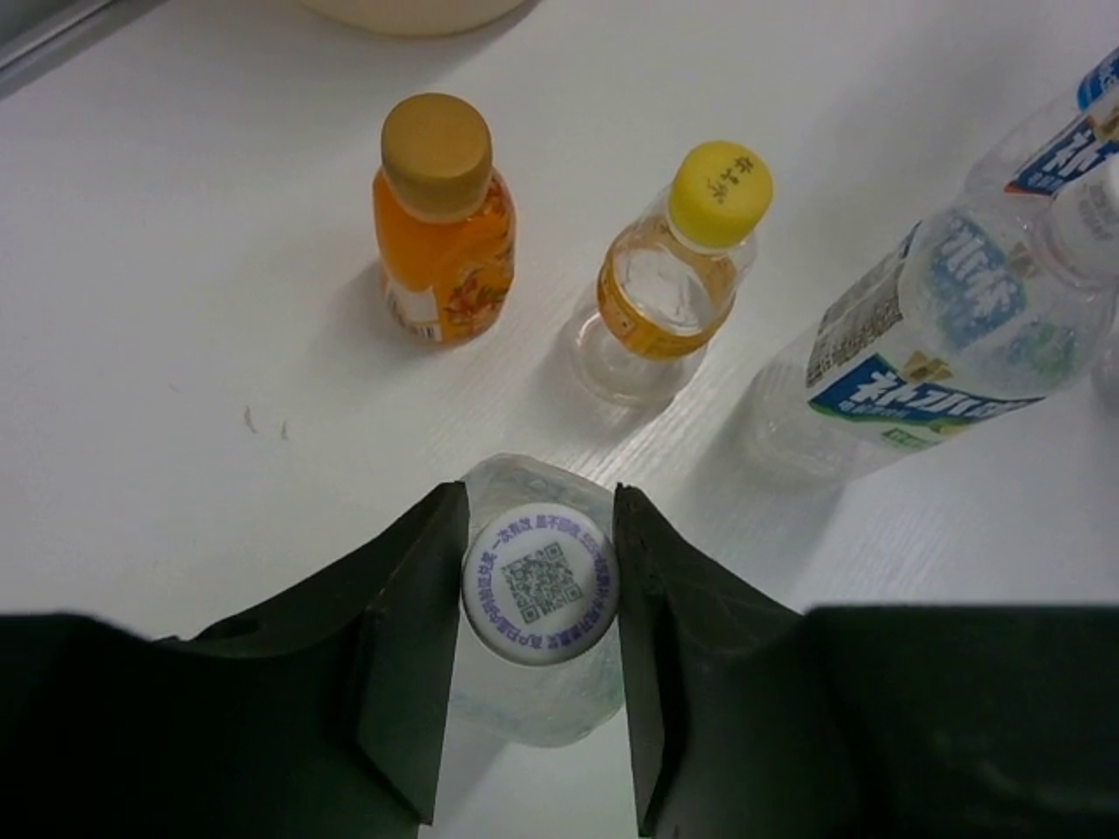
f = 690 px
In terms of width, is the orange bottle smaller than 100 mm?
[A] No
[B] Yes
B
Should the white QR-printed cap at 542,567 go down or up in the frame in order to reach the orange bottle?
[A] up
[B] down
A
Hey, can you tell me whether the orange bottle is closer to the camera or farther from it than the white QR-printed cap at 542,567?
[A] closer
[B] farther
B
